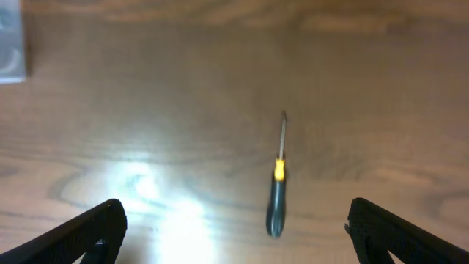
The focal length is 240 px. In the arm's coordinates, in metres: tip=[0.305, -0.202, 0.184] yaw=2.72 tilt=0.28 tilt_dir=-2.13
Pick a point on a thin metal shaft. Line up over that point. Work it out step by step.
Thin metal shaft: at (283, 114)
Spot straight below the gripper: (227, 136)
Error right in the picture: about 0.067 m
Error up in the picture: about 0.026 m
Picture right, in the arm's axes = (cos(yaw), sin(yaw)) = (cos(2.72), sin(2.72)) = (-0.912, 0.409)
Picture up, in the arm's axes = (-sin(yaw), cos(yaw)) = (-0.409, -0.912)
Move = error right * picture right + error up * picture up = 0.067 * (-0.912, 0.409) + 0.026 * (-0.409, -0.912) = (-0.072, 0.004) m
New position = tip + move = (0.305, -0.202) + (-0.072, 0.004) = (0.233, -0.198) m
Length of the move = sqrt((-0.072)^2 + 0.004^2) = 0.072 m
Lined up already (within 0.02 m)? 0.072 >= 0.02, so no
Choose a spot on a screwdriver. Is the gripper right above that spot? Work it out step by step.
Screwdriver: at (275, 211)
Spot straight below the gripper: (227, 136)
Error right in the picture: about 0.059 m
Error up in the picture: about -0.090 m
Picture right, in the arm's axes = (cos(yaw), sin(yaw)) = (cos(2.72), sin(2.72)) = (-0.912, 0.409)
Picture up, in the arm's axes = (-sin(yaw), cos(yaw)) = (-0.409, -0.912)
Move = error right * picture right + error up * picture up = 0.059 * (-0.912, 0.409) + (-0.090) * (-0.409, -0.912) = (-0.017, 0.106) m
New position = tip + move = (0.305, -0.202) + (-0.017, 0.106) = (0.288, -0.096) m
Length of the move = sqrt((-0.017)^2 + 0.106^2) = 0.107 m
Lined up (within 0.02 m)? 0.107 >= 0.02, so no
